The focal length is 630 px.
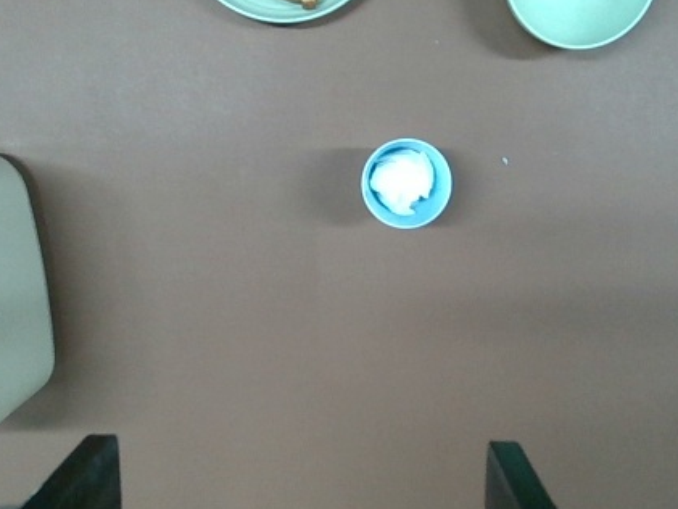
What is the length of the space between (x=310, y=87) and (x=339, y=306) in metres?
0.22

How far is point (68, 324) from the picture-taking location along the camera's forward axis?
0.64 m

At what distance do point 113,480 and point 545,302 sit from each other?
0.55 metres

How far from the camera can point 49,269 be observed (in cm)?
63.3

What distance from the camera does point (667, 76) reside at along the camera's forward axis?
59.5cm

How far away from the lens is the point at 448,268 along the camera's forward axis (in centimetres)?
63.1

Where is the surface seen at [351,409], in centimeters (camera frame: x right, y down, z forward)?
(1.4, 16.3, 65.9)

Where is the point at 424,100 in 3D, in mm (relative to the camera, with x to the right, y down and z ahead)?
(83, -149, 602)

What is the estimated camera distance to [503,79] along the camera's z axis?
1.959ft

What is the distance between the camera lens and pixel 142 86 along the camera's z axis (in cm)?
60.0

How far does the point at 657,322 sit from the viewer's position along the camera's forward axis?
64.0 cm

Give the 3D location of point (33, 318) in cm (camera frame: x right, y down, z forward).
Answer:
(-28.8, 6.0, 58.8)

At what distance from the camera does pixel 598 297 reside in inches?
25.01

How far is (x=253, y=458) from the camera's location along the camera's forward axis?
670 millimetres

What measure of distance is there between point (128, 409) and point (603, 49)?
602 mm

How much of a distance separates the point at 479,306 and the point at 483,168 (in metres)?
0.14

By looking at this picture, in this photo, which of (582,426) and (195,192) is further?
(582,426)

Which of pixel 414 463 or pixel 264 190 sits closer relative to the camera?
pixel 264 190

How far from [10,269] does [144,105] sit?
195 mm

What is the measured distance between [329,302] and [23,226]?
302mm

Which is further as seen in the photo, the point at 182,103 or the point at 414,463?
the point at 414,463
